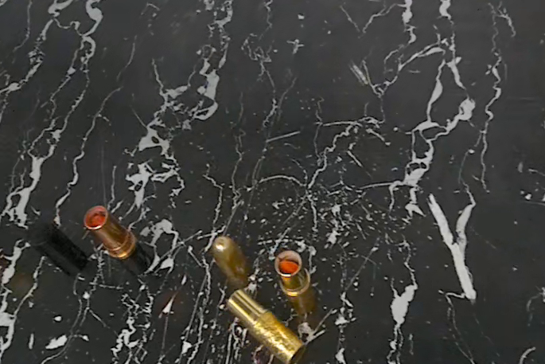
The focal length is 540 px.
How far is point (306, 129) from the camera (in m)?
0.44
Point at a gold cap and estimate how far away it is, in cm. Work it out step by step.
Position in the image: (271, 333)
Endpoints: (230, 297), (297, 355)
Span in the image = √((297 - 230)² + (355 - 297)²) = 89 px
Real span ≈ 6.0 cm
Distance from the camera = focal length × real span / span in the image = 540 × 6.0 / 89 = 36.4 cm
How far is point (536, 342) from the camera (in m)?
0.34
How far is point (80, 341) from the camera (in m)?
0.38
